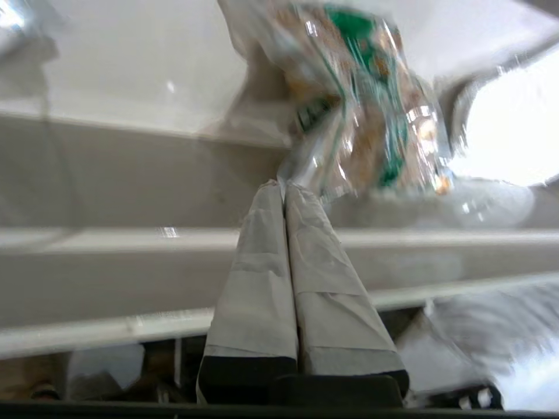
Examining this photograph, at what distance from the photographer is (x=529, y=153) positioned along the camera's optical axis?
56.7 centimetres

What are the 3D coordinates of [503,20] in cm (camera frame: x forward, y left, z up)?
(49.5, -27.8, 23.6)

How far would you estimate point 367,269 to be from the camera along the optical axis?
318mm

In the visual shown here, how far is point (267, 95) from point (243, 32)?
78 mm

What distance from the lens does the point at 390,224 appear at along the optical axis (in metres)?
0.37

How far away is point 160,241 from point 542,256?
0.43 m

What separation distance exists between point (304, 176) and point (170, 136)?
0.14 meters

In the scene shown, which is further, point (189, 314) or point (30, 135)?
point (30, 135)

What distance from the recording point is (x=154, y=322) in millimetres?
210

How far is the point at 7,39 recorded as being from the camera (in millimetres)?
246

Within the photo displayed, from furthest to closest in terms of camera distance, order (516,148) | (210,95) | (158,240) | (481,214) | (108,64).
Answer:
1. (516,148)
2. (481,214)
3. (210,95)
4. (108,64)
5. (158,240)

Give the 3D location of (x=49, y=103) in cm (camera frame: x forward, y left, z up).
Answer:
(31.0, 19.8, 9.1)

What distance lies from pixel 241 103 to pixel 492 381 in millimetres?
805

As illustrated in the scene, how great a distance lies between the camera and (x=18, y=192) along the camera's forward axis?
233mm

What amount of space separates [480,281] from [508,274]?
47mm

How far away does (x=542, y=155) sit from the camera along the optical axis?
22.94 inches

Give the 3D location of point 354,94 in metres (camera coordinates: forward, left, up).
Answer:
(0.306, -0.058, 0.091)

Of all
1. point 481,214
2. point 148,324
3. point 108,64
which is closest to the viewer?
point 148,324

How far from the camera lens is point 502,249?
0.43 meters

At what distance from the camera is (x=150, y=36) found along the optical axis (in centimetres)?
31.7

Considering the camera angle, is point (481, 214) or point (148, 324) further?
point (481, 214)

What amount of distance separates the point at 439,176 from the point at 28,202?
0.41 m
